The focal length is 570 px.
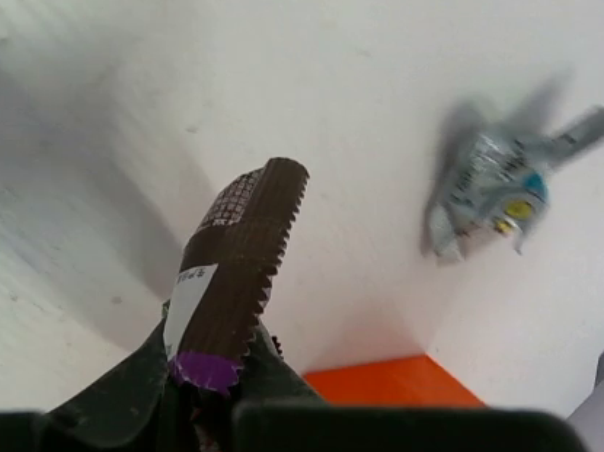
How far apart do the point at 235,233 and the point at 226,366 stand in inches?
1.15

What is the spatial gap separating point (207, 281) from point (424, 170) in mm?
162

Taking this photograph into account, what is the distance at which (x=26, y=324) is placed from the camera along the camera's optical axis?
0.16m

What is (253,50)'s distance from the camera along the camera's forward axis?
16.5 centimetres

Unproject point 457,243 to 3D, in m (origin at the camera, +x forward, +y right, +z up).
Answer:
(0.290, 0.076, -0.009)

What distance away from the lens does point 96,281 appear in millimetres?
170

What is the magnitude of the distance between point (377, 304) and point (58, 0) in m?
0.20

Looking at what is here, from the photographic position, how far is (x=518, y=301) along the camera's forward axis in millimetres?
398

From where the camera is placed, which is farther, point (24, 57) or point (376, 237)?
point (376, 237)

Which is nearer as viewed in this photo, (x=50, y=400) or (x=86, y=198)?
(x=86, y=198)

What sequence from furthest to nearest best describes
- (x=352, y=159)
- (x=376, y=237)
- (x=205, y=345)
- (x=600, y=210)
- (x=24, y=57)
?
(x=600, y=210) → (x=376, y=237) → (x=352, y=159) → (x=24, y=57) → (x=205, y=345)

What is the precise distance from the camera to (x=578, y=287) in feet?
1.50

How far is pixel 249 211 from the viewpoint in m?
0.12

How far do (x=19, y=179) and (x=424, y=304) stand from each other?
22.9cm

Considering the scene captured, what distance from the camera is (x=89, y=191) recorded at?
0.15m

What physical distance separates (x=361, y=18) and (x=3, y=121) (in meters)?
0.11

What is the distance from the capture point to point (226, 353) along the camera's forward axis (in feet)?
0.31

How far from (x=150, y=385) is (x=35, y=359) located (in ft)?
0.34

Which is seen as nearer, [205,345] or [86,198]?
[205,345]

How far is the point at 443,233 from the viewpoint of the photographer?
0.28m

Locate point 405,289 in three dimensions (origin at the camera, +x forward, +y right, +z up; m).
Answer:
(0.293, 0.051, -0.032)

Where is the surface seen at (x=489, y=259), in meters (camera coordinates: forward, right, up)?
(0.334, 0.105, -0.019)

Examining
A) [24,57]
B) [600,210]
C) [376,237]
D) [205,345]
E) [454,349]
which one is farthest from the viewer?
[600,210]
